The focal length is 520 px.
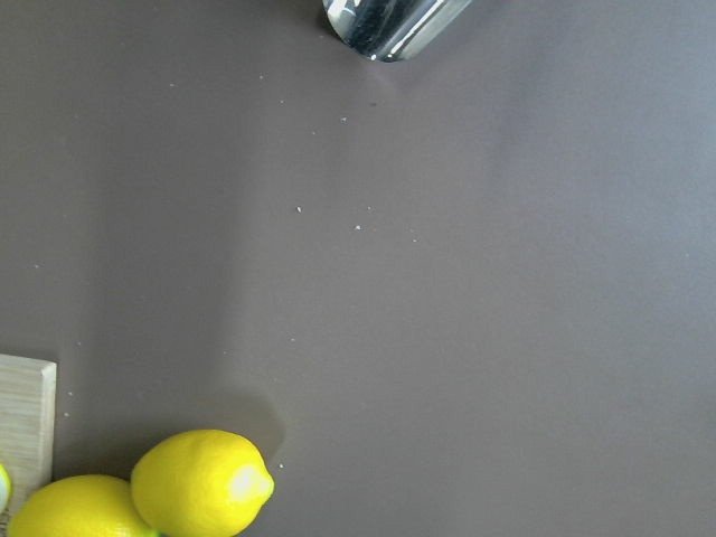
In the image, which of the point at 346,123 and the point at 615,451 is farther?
the point at 615,451

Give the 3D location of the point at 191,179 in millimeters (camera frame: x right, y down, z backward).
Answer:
(-106, -55, -328)

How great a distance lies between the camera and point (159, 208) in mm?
331

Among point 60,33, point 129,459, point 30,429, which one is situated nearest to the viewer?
point 60,33

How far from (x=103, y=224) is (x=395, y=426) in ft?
0.79

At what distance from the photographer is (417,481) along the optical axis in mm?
378

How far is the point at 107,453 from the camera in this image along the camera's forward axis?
36.2 centimetres

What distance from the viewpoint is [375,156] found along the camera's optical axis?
0.33 metres

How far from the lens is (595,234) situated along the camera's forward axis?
1.134 ft

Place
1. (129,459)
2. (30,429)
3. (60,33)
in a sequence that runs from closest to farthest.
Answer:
1. (60,33)
2. (30,429)
3. (129,459)

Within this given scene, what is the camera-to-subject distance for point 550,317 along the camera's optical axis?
35.6cm

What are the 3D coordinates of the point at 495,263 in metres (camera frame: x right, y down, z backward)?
(0.091, -0.002, -0.347)

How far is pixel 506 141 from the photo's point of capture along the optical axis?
1.087ft

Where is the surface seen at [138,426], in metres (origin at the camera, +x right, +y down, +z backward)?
(-0.154, 0.111, -0.359)

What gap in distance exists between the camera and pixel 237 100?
0.32 m

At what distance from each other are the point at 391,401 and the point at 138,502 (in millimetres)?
172

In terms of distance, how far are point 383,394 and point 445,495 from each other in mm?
93

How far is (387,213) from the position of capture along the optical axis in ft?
1.11

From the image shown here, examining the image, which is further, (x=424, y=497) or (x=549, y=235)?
(x=424, y=497)

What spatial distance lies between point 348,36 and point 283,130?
2.67 inches

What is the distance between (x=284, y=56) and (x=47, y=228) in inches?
7.34

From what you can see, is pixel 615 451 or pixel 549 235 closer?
pixel 549 235

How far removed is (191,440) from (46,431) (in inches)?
4.21
